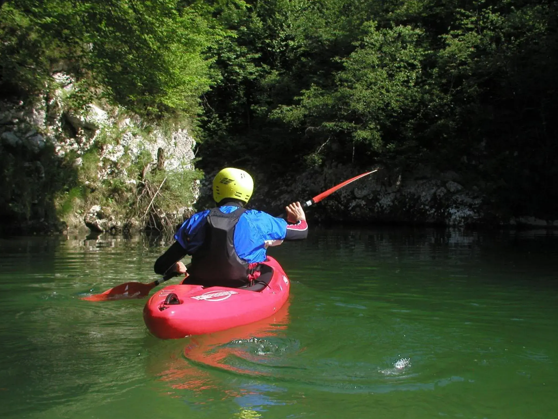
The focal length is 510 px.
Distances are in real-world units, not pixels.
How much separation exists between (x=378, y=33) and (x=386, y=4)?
2.69 metres

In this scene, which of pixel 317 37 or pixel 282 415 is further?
pixel 317 37

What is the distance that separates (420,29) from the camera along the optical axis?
1911 centimetres

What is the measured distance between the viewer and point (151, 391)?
2688 millimetres

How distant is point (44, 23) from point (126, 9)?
65.4 inches

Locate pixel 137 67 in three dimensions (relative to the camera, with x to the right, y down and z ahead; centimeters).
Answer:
(-287, -288, 1044)

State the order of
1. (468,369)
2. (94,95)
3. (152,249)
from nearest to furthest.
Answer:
(468,369) < (152,249) < (94,95)

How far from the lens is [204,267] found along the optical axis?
4116 mm

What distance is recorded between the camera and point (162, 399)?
2.57 meters

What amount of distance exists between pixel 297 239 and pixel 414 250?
590 cm

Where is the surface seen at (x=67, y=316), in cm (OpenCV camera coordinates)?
(-184, 93, 446)

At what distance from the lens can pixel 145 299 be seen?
533 cm

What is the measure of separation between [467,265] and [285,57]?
1680 cm

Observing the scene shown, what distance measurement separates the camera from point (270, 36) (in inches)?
903

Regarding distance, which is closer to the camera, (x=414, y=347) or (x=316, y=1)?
(x=414, y=347)

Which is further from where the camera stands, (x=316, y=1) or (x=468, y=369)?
(x=316, y=1)

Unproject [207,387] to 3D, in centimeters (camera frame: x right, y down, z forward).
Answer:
(-38, 95, 274)

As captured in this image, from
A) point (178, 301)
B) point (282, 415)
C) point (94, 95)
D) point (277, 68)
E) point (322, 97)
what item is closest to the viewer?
point (282, 415)

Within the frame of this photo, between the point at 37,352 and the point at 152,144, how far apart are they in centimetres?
1227

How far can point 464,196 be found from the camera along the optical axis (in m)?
16.7

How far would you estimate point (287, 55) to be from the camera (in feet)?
73.6

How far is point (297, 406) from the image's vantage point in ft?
8.18

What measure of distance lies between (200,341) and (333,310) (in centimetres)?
154
